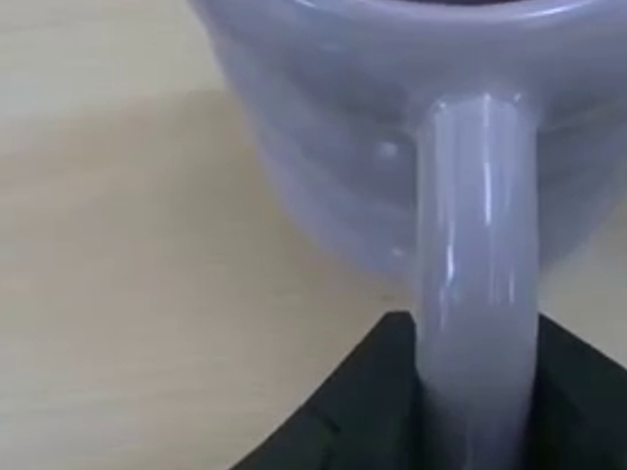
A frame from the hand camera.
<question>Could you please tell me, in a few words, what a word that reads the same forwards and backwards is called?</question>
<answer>A palindrome.</answer>
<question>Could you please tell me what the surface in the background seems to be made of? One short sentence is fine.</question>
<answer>It seems to be made of wood.</answer>
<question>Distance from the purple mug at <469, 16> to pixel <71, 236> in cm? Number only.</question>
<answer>16.0</answer>
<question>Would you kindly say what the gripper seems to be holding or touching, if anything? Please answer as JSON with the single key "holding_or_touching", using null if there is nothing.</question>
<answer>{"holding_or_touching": "mug handle"}</answer>
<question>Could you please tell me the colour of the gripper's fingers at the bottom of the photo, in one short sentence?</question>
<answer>The gripper's fingers are black.</answer>
